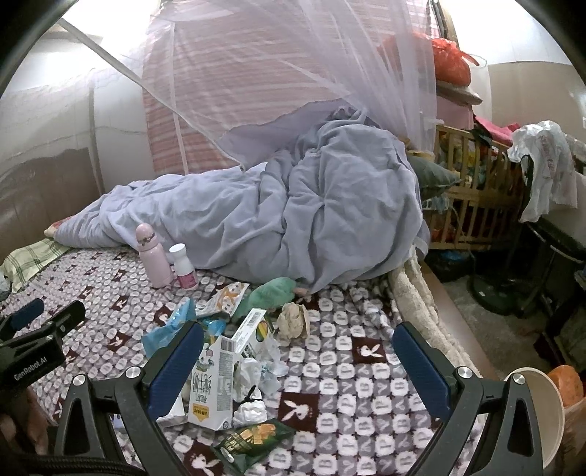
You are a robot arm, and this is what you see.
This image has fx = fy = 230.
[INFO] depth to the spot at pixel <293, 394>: 0.258 metres
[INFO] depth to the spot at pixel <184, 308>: 0.320 metres
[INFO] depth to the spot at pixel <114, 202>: 0.764 metres
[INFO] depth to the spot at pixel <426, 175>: 0.405 metres
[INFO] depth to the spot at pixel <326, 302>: 0.400 metres
